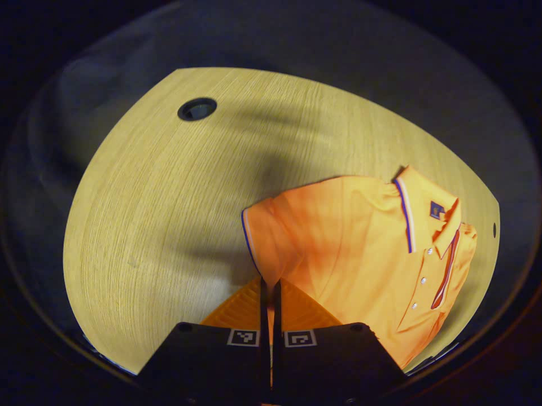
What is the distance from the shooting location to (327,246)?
167 mm

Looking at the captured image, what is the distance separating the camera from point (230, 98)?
22.3 centimetres

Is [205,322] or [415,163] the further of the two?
[415,163]

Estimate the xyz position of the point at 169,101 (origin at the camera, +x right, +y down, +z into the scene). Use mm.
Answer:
(-164, -190, 215)

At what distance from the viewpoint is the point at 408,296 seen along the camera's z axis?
0.159m

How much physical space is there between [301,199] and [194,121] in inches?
7.23

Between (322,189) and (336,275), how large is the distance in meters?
0.103

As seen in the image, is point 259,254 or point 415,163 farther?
point 415,163

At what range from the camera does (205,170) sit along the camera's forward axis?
0.190 metres

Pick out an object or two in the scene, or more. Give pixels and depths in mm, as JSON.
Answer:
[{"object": "wooden table", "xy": [162, 198], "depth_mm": 176}, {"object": "orange polo shirt", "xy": [360, 236], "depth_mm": 175}]

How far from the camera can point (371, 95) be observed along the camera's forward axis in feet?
0.763

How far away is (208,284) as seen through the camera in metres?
0.155

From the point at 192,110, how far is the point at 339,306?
339 mm

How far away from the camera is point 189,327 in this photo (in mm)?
63

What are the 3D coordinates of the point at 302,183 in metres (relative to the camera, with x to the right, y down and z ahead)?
(0.034, -0.024, 0.195)

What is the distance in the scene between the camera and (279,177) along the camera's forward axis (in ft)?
0.637

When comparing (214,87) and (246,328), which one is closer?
(246,328)

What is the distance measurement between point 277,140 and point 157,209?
16.8 centimetres
